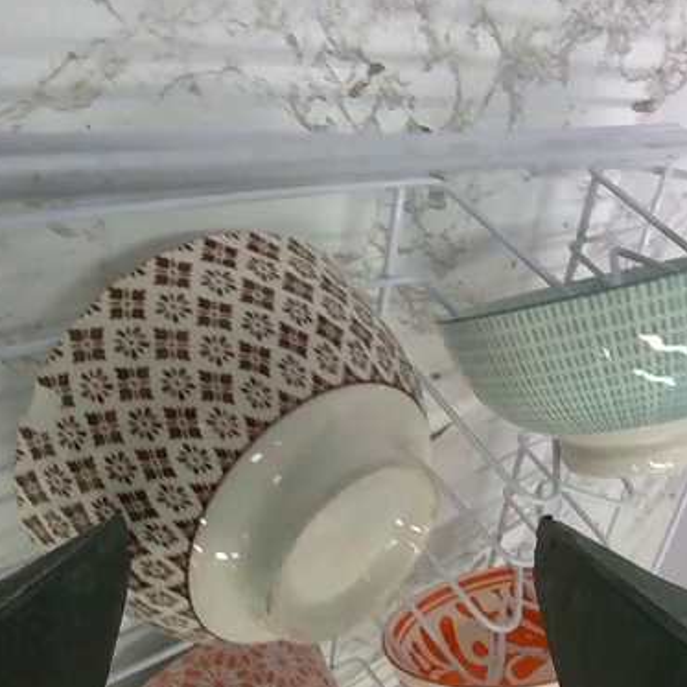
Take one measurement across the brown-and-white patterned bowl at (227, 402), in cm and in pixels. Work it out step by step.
Actual span: about 10.2 cm
Opposite edges: (78, 321), (406, 572)
Span in the image = sqrt((406 - 78)^2 + (572 - 321)^2) = 413 px
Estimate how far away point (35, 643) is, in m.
0.104
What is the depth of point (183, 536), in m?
0.155
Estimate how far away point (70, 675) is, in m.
0.117
